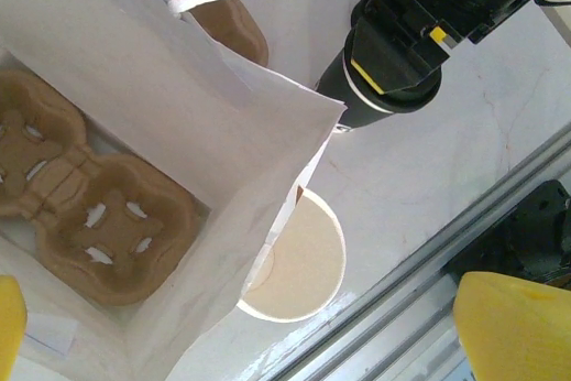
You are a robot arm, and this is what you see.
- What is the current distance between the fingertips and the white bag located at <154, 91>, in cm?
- Roughly 16.6 centimeters
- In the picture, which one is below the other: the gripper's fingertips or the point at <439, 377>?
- The point at <439, 377>
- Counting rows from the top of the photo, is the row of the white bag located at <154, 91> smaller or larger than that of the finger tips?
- Smaller
